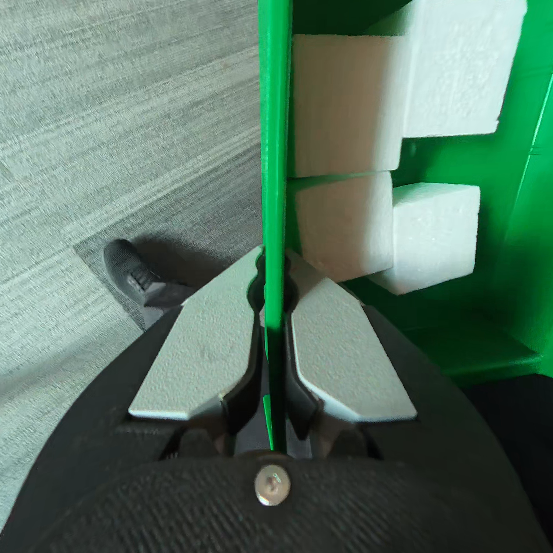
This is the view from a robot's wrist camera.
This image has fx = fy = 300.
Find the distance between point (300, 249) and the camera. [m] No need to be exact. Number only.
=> 0.14
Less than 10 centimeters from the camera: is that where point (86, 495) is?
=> Yep.
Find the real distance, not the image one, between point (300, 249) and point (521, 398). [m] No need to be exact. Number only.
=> 0.23
